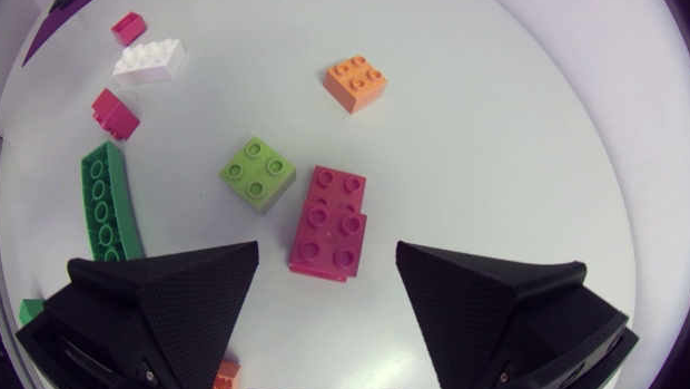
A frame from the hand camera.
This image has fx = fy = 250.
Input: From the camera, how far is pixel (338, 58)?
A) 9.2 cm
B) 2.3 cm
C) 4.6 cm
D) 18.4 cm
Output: D
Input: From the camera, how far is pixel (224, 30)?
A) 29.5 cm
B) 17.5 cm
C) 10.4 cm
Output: B
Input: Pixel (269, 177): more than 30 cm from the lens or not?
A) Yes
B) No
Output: B
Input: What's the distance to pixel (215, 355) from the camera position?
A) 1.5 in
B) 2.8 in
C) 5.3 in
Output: B
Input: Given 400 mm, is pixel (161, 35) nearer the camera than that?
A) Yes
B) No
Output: A
